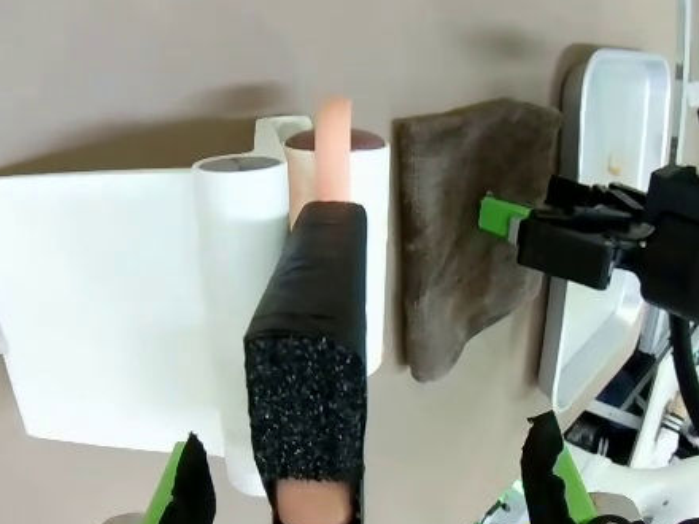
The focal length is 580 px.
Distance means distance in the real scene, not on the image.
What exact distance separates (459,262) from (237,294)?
24.4cm

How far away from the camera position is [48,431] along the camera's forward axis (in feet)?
0.64

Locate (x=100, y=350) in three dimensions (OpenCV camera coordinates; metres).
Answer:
(-0.084, 0.030, 0.181)

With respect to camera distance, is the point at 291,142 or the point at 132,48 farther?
the point at 291,142

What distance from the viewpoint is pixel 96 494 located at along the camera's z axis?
0.23 m

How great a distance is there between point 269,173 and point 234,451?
0.09 meters

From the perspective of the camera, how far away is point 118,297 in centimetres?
17.3

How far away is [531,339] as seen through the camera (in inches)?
20.52

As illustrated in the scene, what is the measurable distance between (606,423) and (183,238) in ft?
7.67

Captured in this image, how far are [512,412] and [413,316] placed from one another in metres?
0.25

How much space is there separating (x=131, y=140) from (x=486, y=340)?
334 mm

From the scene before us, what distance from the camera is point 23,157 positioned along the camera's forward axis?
0.18 metres

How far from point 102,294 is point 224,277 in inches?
1.95

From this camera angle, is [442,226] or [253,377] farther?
[442,226]

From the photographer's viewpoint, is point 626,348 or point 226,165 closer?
point 226,165

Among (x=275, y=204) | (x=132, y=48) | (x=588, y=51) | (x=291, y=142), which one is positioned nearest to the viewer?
(x=275, y=204)

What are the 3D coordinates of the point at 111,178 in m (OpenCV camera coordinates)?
(-0.071, -0.025, 0.161)

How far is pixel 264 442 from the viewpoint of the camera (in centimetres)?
10.3

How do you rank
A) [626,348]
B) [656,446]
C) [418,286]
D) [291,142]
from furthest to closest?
[656,446] > [626,348] > [418,286] > [291,142]

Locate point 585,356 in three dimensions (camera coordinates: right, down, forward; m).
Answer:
(0.280, 0.111, 0.640)

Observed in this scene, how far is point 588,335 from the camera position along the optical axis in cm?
65.4

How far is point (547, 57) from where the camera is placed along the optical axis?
42.3 centimetres

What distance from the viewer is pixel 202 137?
0.23 meters
